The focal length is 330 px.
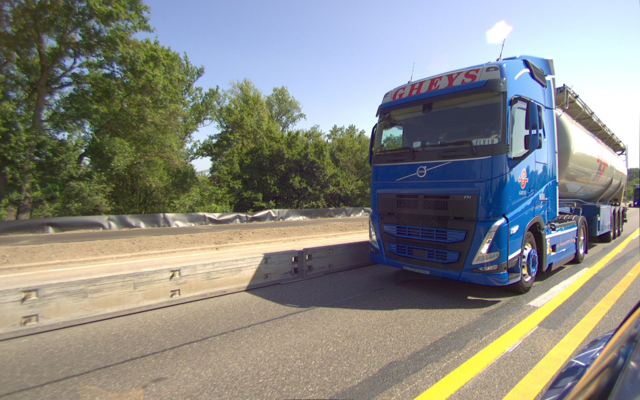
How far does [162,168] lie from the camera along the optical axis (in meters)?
22.3

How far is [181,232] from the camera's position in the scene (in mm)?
10580

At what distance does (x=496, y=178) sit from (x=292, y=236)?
756cm

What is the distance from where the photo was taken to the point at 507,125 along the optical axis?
183 inches

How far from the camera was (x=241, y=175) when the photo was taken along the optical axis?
1835 centimetres

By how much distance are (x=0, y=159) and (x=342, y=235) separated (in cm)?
1169

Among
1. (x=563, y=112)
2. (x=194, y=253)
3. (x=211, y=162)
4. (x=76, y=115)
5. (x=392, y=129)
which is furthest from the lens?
(x=211, y=162)

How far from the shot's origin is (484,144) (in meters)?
4.80

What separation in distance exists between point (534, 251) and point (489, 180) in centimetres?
158

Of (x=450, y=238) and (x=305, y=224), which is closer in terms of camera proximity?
(x=450, y=238)

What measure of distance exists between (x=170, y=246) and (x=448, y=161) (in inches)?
284

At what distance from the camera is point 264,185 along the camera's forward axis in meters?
18.3

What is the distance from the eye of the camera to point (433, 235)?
5288 mm

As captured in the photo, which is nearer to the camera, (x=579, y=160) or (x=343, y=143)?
(x=579, y=160)

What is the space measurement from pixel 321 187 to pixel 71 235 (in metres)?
13.9

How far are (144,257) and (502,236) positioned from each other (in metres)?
7.42

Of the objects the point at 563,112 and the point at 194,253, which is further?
the point at 194,253

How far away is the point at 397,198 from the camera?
584cm

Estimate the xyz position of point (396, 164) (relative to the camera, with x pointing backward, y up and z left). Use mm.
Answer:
(-5860, 538, -1423)

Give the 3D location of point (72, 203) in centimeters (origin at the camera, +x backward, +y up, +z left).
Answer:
(-1229, -25, 904)

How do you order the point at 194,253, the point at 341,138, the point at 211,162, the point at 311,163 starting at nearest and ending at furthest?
1. the point at 194,253
2. the point at 311,163
3. the point at 211,162
4. the point at 341,138

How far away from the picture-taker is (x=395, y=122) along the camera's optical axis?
6438 mm

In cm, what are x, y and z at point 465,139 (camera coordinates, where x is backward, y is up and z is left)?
(-516, 85, -234)
